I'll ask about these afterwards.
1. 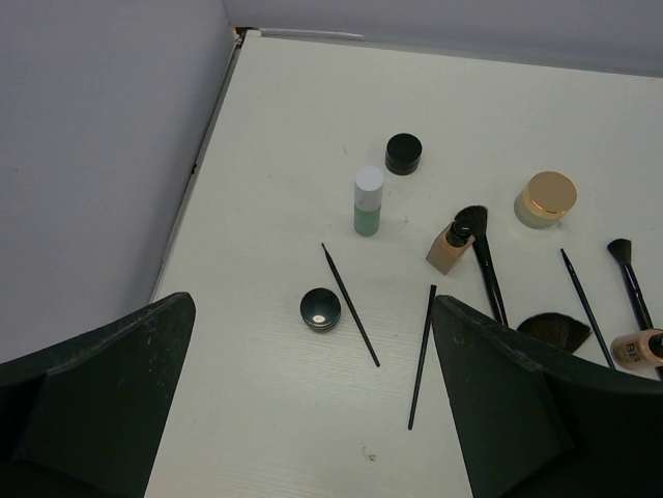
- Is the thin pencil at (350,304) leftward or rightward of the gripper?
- To bring the tool in line with the thin pencil at (350,304), nudge it right.
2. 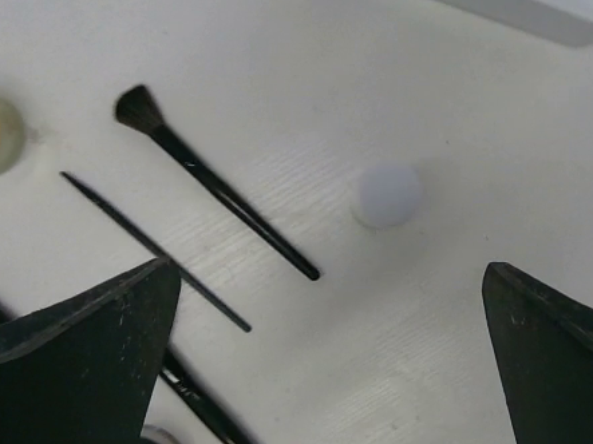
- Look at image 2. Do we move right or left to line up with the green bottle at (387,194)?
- To center on the green bottle at (387,194), the arm must translate right.
